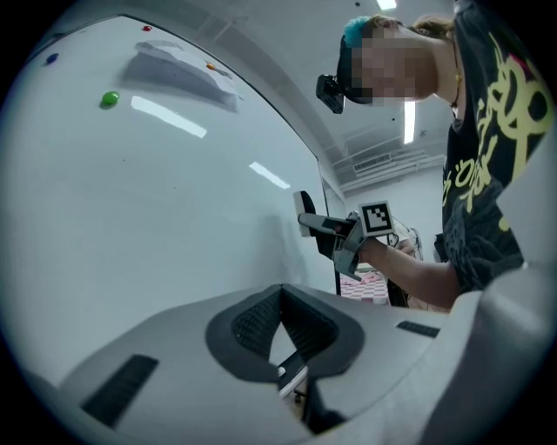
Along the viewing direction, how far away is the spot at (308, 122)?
Approximately 262.3 cm.
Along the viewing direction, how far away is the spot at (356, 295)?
Approximately 86.7 cm.
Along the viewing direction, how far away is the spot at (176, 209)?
Approximately 15.2 cm.
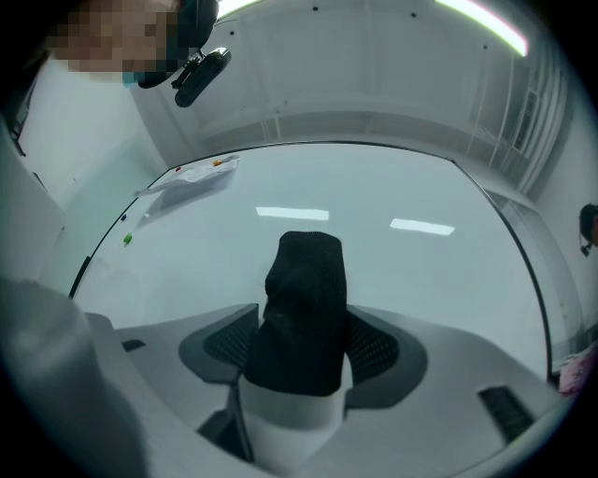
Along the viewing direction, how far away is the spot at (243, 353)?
Approximately 8.2 cm.
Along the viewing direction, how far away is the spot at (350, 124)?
Approximately 136.3 cm.
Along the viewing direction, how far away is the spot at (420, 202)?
Approximately 17.1 cm.
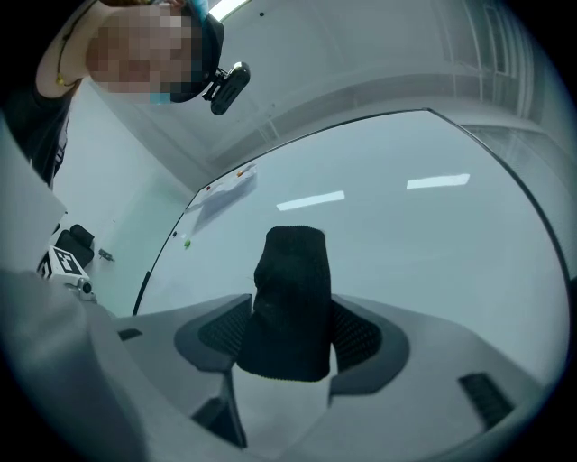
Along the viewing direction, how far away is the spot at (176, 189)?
Approximately 157.8 cm.
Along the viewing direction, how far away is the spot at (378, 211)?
Approximately 16.2 cm.
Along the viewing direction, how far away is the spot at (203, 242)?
Approximately 33.5 cm.
